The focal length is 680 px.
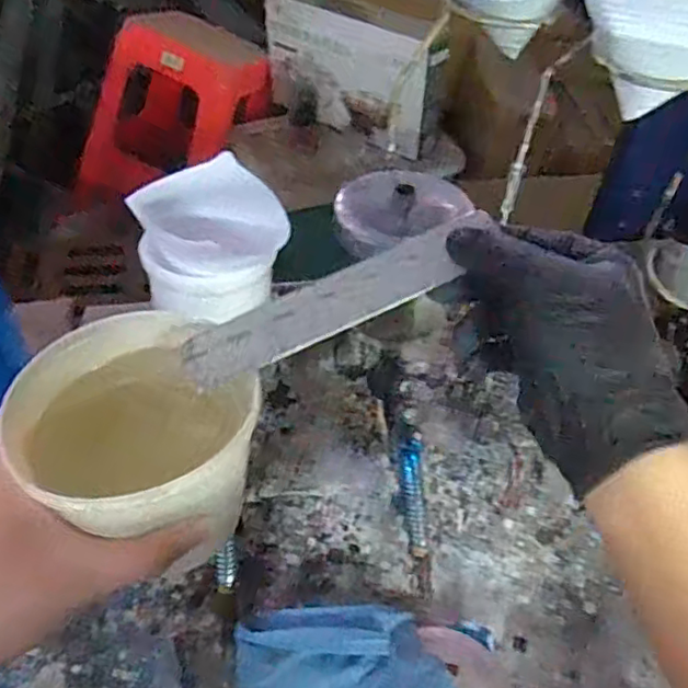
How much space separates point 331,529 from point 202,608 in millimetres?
139

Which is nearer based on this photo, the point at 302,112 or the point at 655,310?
the point at 655,310

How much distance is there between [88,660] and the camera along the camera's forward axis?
579mm

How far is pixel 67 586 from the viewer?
331 mm

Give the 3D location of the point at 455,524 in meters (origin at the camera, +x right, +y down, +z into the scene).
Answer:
(0.111, 0.180, 0.674)

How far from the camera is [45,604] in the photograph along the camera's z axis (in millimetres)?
326

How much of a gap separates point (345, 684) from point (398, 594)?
0.373 feet

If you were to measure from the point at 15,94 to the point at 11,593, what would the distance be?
1.529 meters

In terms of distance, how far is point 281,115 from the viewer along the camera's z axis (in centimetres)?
146.4

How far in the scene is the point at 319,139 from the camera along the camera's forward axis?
1456 mm

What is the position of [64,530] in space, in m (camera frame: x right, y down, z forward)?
(-0.136, 0.091, 0.329)

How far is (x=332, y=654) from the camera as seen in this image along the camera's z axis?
53.9 centimetres

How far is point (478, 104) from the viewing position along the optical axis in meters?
1.380

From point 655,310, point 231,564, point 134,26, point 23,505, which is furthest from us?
point 134,26

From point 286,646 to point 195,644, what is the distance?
99 mm

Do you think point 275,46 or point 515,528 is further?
point 275,46

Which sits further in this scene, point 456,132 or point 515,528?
point 456,132

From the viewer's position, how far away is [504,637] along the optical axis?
60.5 centimetres

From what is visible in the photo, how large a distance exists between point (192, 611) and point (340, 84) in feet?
3.757

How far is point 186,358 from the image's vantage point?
0.347 metres

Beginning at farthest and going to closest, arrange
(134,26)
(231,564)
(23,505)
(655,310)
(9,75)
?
(9,75) > (134,26) > (655,310) > (231,564) > (23,505)

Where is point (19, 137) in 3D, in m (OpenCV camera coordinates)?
(-0.761, -0.484, 1.583)

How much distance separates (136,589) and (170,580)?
3.1cm
